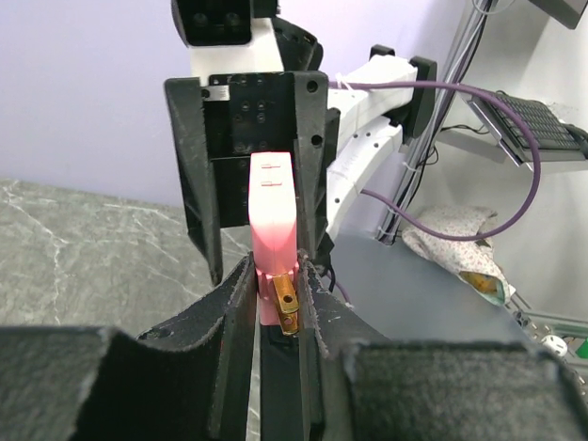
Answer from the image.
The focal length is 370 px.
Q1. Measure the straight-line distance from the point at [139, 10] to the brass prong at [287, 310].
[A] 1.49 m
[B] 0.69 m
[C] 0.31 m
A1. [B] 0.69 m

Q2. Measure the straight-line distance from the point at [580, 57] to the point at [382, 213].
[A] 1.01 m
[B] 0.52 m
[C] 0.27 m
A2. [B] 0.52 m

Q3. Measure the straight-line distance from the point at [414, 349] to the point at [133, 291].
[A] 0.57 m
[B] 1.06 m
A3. [A] 0.57 m

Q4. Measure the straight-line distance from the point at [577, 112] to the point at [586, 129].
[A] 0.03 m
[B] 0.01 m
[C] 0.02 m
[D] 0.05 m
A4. [D] 0.05 m

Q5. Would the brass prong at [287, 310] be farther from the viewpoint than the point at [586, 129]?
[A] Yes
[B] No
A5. [B] No

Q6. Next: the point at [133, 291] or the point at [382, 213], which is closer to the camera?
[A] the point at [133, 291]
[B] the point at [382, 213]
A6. [A] the point at [133, 291]

